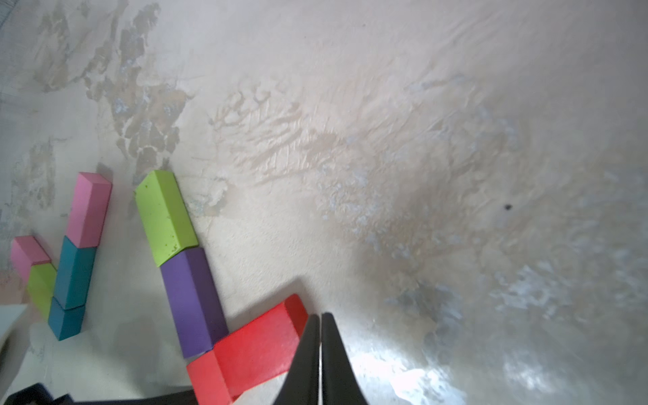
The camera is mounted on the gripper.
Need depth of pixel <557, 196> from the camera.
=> The camera is 0.09 metres from pixel <557, 196>.
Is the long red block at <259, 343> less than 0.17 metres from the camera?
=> yep
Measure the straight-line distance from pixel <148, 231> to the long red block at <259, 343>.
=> About 0.11 metres.
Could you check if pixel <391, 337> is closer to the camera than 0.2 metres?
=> yep
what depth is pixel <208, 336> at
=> The depth is 0.14 metres.
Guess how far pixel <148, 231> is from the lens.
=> That's 0.16 metres.
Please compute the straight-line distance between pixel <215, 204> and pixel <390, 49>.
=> 0.14 metres
